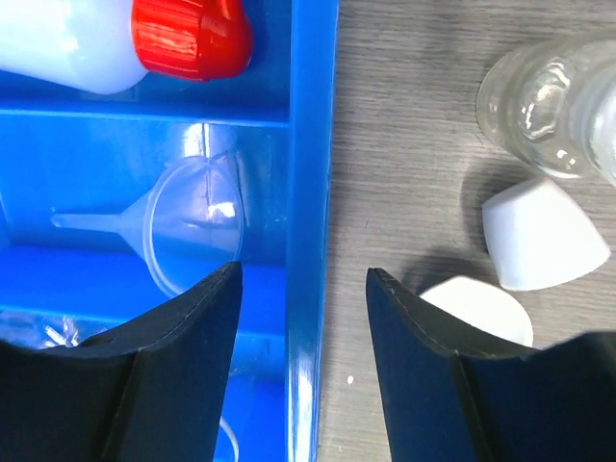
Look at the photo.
<question>Based on this wrist cam shot, is the bottle located at (x=546, y=100) left of where the TCP is now? True or false?</question>
<answer>False</answer>
<question>How far forward must the end effector still travel before its fingertips draw even with the bottle located at (x=546, y=100)? Measure in cm.</question>
<answer>2.4 centimetres</answer>
<question>In gripper-forward terms, how far away is the blue tray located at (x=82, y=153) from the tips? Measure in cm.</question>
<answer>7.0 centimetres</answer>
<question>For the blue tray located at (x=82, y=153), what's the left/right correction for the gripper? Measure in cm.</question>
<answer>Left: 11.4 centimetres</answer>
